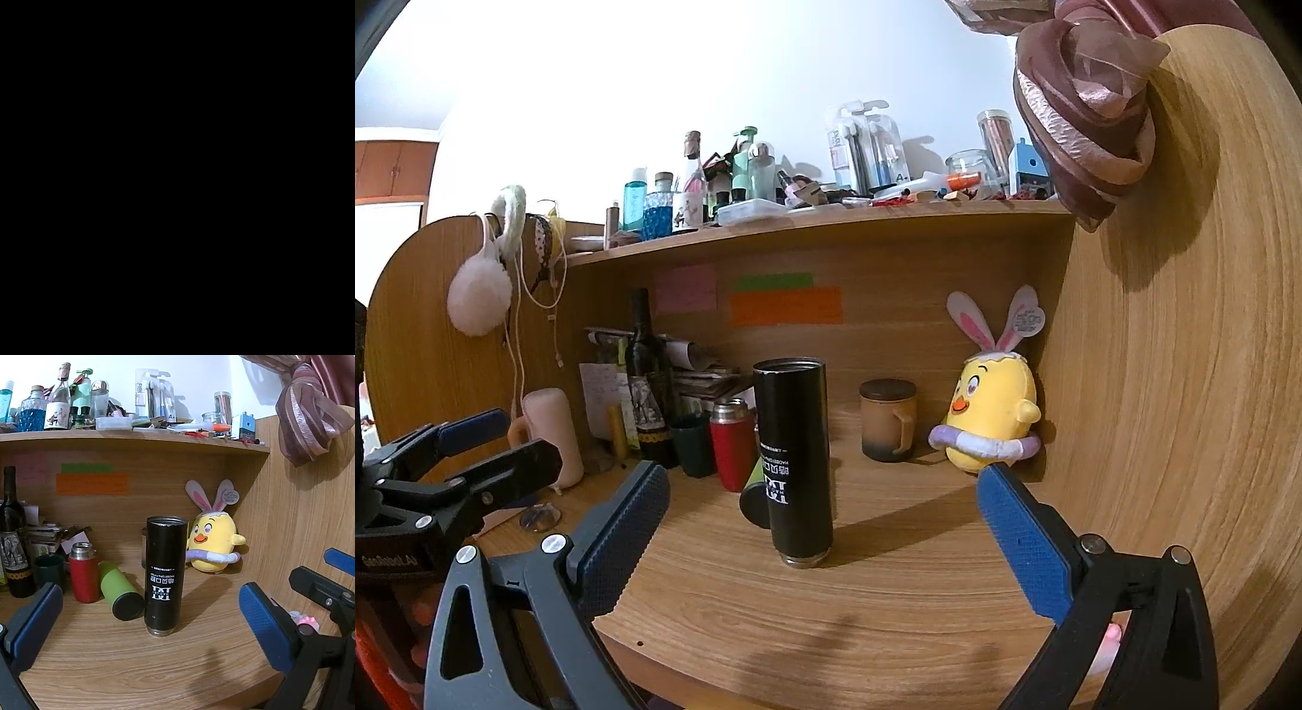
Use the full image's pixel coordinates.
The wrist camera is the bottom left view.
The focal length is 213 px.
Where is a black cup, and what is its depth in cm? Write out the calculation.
Position in the image: (164, 573)
Endpoints: (145, 575), (183, 577)
Apparent span = √((183 - 145)² + (577 - 575)²) = 38 px
True span ≈ 6.0 cm
Depth = focal length · true span / apparent span = 213 · 6.0 / 38 = 33.6 cm
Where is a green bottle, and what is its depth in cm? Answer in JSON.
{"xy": [121, 590], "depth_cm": 38.9}
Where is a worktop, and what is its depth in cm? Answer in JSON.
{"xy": [138, 674], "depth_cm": 25.6}
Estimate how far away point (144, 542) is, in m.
0.600
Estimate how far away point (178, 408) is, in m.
0.603
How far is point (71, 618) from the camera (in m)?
0.374
